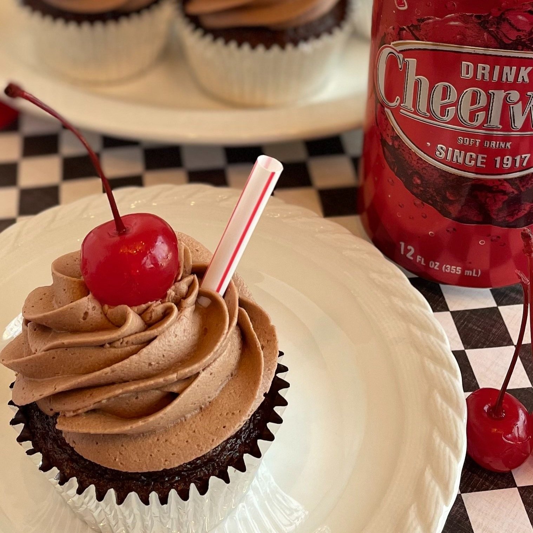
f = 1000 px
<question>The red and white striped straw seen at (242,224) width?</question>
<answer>0.7 cm</answer>
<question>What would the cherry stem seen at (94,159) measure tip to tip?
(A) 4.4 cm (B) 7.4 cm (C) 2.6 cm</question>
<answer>(A) 4.4 cm</answer>
